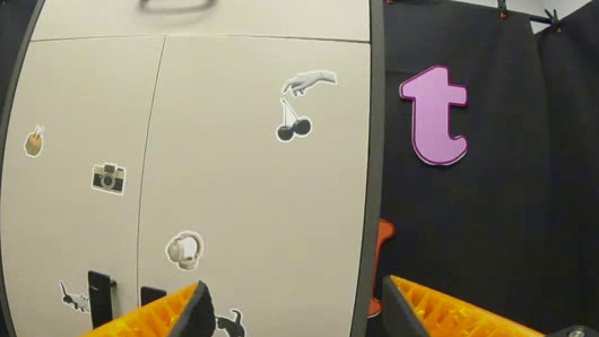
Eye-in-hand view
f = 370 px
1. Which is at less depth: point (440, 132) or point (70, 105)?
point (70, 105)
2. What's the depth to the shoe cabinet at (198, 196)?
39.2 cm
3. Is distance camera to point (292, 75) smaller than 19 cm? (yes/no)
no
